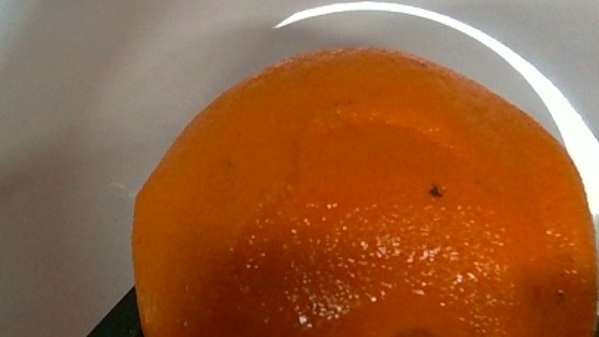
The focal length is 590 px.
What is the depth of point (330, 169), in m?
0.07
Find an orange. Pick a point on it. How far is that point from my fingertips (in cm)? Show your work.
Where the fingertips would meet: pixel (345, 285), depth ≈ 10.2 cm
Orange: pixel (368, 289), depth ≈ 6.7 cm
Ahead = object depth - fingertip depth = 6.7 - 10.2 = -3.5 cm
Right of the fingertips ≈ -0.1 cm
Down from the fingertips ≈ -0.6 cm
Total distance = √(ahead² + right² + down²) = √((-3.5)² + (-0.1)² + (-0.6)²) = 3.6 cm
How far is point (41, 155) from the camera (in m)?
0.11
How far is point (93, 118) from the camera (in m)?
0.11
